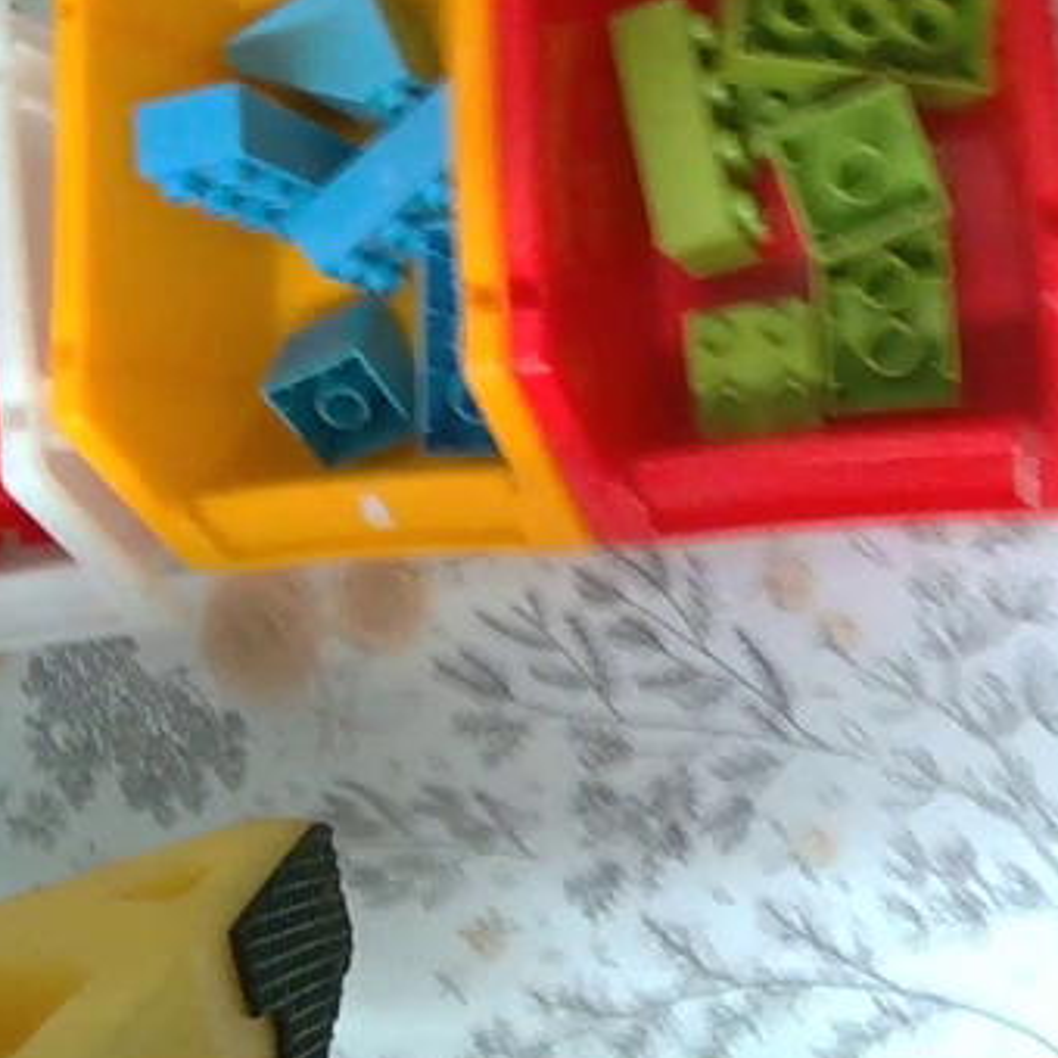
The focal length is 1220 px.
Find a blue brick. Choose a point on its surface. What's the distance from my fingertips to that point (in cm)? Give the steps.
Where the fingertips would meet: at (712, 869), depth ≈ 9.3 cm
Blue brick: at (222, 150), depth ≈ 29.9 cm
Ahead = object depth - fingertip depth = 29.9 - 9.3 = 20.6 cm
Right of the fingertips ≈ -11.8 cm
Down from the fingertips ≈ -9.9 cm
Total distance = sqrt(ahead^2 + right^2 + down^2) = sqrt(20.6^2 + (-11.8)^2 + (-9.9)^2) = 25.7 cm
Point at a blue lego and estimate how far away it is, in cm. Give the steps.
Position in the image: (337, 384)
Edges: (313, 324), (381, 450)
Apparent span = sqrt((381 - 313)^2 + (450 - 324)^2) = 143 px
True span ≈ 4.0 cm
Distance = focal length * true span / apparent span = 1220 * 4.0 / 143 = 34.1 cm
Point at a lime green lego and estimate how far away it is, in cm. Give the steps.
Position in the image: (698, 172)
Edges: (659, 1), (719, 272)
Apparent span = sqrt((719 - 659)^2 + (272 - 1)^2) = 278 px
True span ≈ 6.9 cm
Distance = focal length * true span / apparent span = 1220 * 6.9 / 278 = 30.3 cm
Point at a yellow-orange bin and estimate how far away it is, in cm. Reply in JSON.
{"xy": [178, 306], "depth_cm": 31.7}
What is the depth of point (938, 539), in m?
0.31
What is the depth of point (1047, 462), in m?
0.26
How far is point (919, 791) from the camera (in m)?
0.30
